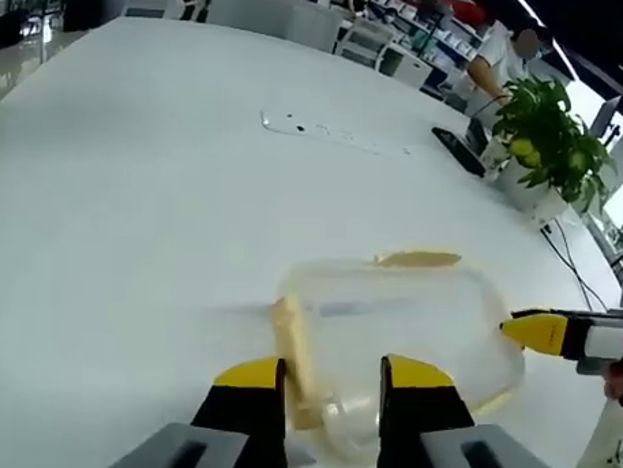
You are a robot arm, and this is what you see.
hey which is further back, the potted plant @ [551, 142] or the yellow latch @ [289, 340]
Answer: the potted plant
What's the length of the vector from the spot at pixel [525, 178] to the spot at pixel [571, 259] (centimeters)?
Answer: 29.8 cm
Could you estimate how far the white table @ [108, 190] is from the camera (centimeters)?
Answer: 20.0 cm
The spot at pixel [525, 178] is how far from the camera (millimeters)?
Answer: 513 mm
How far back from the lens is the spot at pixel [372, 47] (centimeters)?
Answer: 254.1 cm
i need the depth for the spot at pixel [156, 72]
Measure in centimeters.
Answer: 35.0 cm
